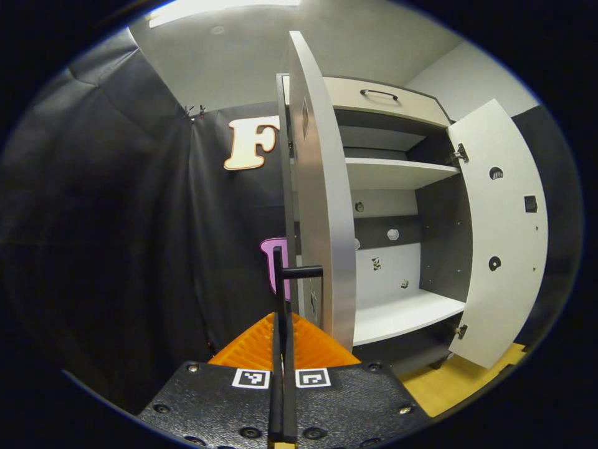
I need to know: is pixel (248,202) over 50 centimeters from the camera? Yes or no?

Yes

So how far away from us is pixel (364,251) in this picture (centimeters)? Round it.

Its depth is about 68 centimeters.

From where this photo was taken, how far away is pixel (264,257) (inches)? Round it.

Estimated at 30 inches.

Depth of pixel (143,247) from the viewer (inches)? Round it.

I'd estimate 17 inches.

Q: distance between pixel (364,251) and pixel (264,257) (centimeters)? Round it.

Best guess: 39 centimeters.

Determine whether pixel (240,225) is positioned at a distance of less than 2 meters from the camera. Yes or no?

Yes

